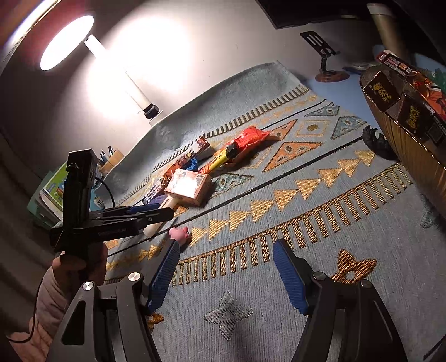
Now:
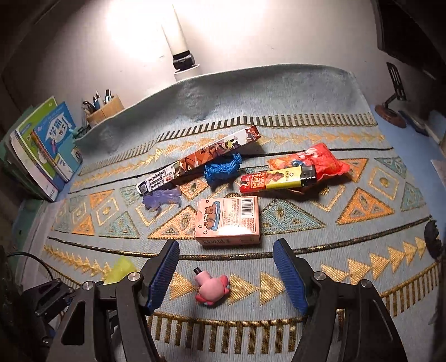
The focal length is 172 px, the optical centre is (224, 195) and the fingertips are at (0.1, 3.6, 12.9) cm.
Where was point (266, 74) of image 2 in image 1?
[208, 97]
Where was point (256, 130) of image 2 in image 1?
[203, 139]
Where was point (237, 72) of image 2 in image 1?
[187, 105]
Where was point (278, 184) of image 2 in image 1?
[214, 164]
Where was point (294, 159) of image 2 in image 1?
[226, 145]
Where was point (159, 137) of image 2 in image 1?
[153, 169]
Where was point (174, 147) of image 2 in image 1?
[161, 171]
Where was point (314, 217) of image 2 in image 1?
[245, 175]
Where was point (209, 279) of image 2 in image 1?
[175, 230]
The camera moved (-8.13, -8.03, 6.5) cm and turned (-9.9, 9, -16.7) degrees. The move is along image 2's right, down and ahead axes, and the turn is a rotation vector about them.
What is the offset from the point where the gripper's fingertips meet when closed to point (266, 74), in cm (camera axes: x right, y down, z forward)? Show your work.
Same point in image 1: (208, 97)
Lens distortion: too large to triangulate
Depth: about 22.1 cm
Right of the camera: about 6.7 cm
Down from the camera: about -19.7 cm
From the fingertips = (right, down, depth) - fingertips = (6.7, -19.7, 22.1) - (0.1, 3.6, 12.9) = (6.6, -23.3, 9.2) cm
Would closing now pinch that exact spot? no
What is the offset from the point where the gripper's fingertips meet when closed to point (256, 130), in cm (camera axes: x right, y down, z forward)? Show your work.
Same point in image 1: (203, 139)
Lens distortion: small
Corrected for the turn = (203, 139) rotated by (9.9, -9, 16.7) degrees = (196, 94)
Shift in x = 196 - 256 = -60 px
Pixels from centre = 196 - 224 = -28 px
Depth = (focal length * move right - pixels from centre * move ahead) / shift = (172 * (-8.13) - (-28) * 6.5) / (-60) = (-1398.36 - (-182)) / (-60) = -1216.36 / (-60) = 20.3 cm
Right of the camera: about 4.0 cm
Down from the camera: about -8.2 cm
From the fingertips = (right, down, depth) - fingertips = (4.0, -8.2, 20.3) - (0.1, 3.6, 12.9) = (3.9, -11.8, 7.4) cm
Would closing now pinch that exact spot? no
